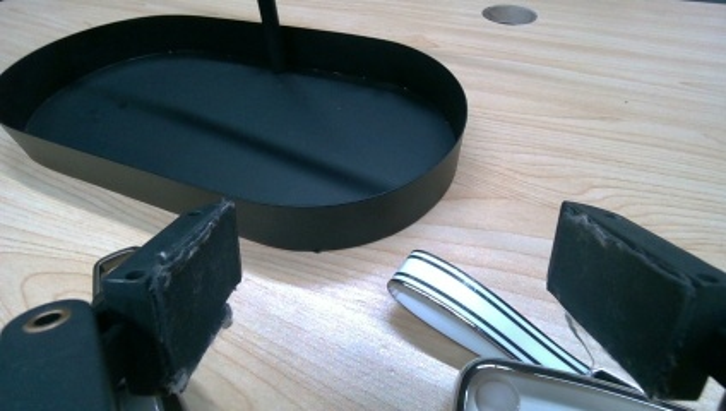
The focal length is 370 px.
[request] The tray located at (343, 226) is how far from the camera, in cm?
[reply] 15.8cm
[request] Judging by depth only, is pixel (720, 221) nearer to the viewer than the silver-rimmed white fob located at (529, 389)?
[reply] no
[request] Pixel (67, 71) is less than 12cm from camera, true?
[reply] no
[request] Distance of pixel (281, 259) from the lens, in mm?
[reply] 166mm
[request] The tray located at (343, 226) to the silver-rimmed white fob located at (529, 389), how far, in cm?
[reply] 8.8cm
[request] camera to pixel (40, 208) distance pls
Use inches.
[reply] 7.7in
